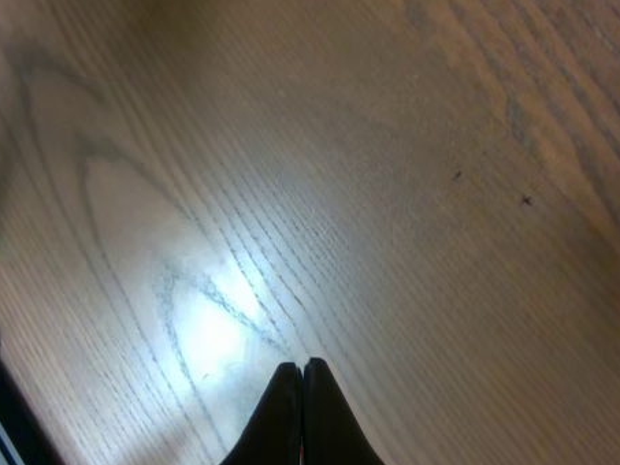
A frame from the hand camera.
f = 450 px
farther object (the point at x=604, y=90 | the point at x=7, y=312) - the point at x=7, y=312
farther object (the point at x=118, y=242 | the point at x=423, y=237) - the point at x=118, y=242
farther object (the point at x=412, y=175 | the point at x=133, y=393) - the point at x=133, y=393
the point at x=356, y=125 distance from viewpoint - 0.26 m
